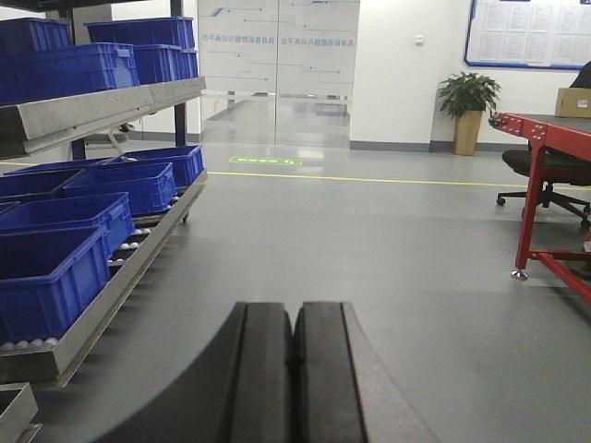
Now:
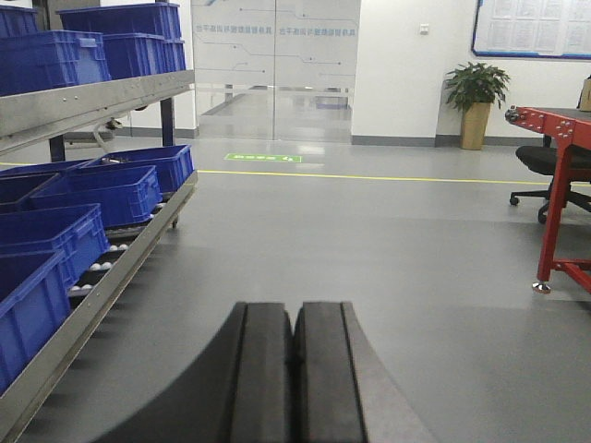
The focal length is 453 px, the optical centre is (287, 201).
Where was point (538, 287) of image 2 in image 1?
[517, 275]
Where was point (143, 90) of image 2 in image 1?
[166, 94]
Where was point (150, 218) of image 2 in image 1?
[168, 208]
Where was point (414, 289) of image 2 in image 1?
[404, 275]
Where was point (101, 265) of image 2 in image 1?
[129, 244]
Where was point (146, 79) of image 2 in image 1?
[168, 85]
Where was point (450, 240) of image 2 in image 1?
[439, 235]
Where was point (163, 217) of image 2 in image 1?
[179, 208]
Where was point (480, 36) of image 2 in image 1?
[473, 47]
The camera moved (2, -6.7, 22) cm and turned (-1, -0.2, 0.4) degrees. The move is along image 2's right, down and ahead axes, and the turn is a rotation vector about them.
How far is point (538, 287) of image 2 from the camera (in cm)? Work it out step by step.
In image 1: (517, 275)
Lens distortion: small
With the camera's turn undone = (517, 275) rotated by (1, 0.2, -0.4) degrees = (519, 265)
Disparity in y = 265 - 287 = -22 px
Pixels from centre = 265 - 201 = 64 px
Depth = (focal length * move down - pixels from centre * move ahead) / disparity = (453 * (-6.7) - 64 * 22) / (-22) = (-3035.1 - 1408) / (-22) = -4443.1 / (-22) = 202.0 cm
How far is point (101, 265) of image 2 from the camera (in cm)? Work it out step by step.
In image 1: (129, 244)
Lens distortion: small
With the camera's turn undone = (129, 244) rotated by (1, 0.2, -0.4) degrees = (131, 237)
Disparity in x = 131 - 101 = 30 px
Pixels from centre = 131 - 287 = -156 px
Depth = (focal length * move right - pixels from centre * move ahead) / disparity = (453 * 2 - (-156) * 22) / 30 = (906 - (-3432)) / 30 = 4338 / 30 = 144.6 cm
